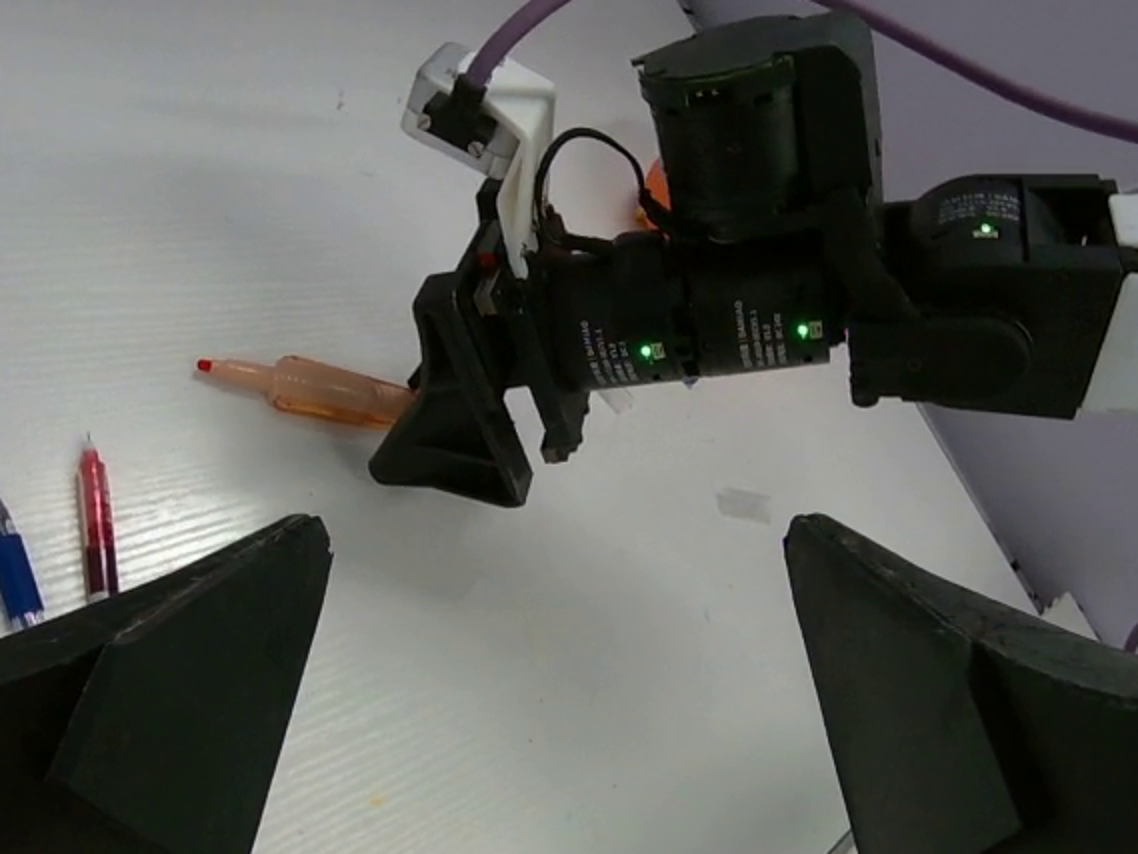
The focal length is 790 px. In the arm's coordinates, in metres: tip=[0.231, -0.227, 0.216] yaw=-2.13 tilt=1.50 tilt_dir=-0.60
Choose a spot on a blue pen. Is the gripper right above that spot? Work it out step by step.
Blue pen: pixel (13, 573)
Going straight down, the gripper lands at: (268, 746)
Offset right in the picture ≈ -0.098 m
Offset up in the picture ≈ 0.044 m
Picture right, in the arm's axes = (cos(yaw), sin(yaw)) = (cos(-2.13), sin(-2.13)) = (-0.531, -0.848)
Picture up, in the arm's axes = (-sin(yaw), cos(yaw)) = (0.848, -0.531)
Move = offset right × picture right + offset up × picture up = -0.098 × (-0.531, -0.848) + 0.044 × (0.848, -0.531) = (0.089, 0.060) m
Target = tip + move = (0.231, -0.227) + (0.089, 0.060) = (0.320, -0.167) m
Distance to move = √(0.089² + 0.060²) = 0.107 m
Lined up (within 0.02 m)? 0.107 ≥ 0.02, so no
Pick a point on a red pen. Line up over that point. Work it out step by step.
Red pen: pixel (93, 481)
Going straight down, the gripper lands at: (268, 746)
Offset right in the picture ≈ -0.087 m
Offset up in the picture ≈ 0.084 m
Picture right, in the arm's axes = (cos(yaw), sin(yaw)) = (cos(-2.13), sin(-2.13)) = (-0.531, -0.848)
Picture up, in the arm's axes = (-sin(yaw), cos(yaw)) = (0.848, -0.531)
Move = offset right × picture right + offset up × picture up = -0.087 × (-0.531, -0.848) + 0.084 × (0.848, -0.531) = (0.117, 0.029) m
Target = tip + move = (0.231, -0.227) + (0.117, 0.029) = (0.348, -0.198) m
Distance to move = √(0.117² + 0.029²) = 0.121 m
Lined up before the move (within 0.02 m)? 0.121 ≥ 0.02, so no
